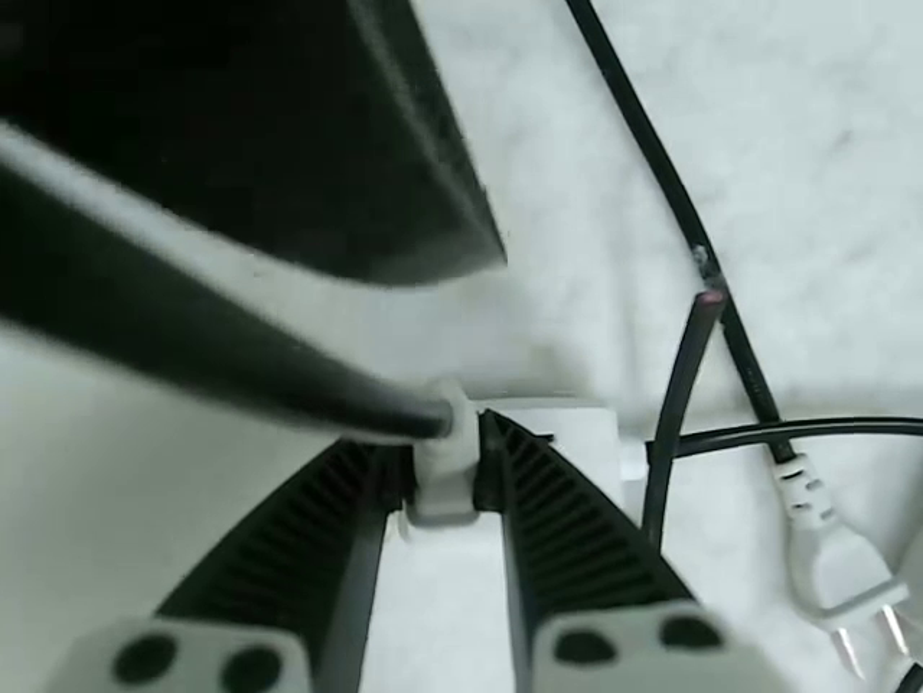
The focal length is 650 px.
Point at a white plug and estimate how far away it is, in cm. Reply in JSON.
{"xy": [442, 493], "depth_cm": 12.4}
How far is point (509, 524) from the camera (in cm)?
10.0
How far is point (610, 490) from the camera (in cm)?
13.8
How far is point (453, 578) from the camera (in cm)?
14.2
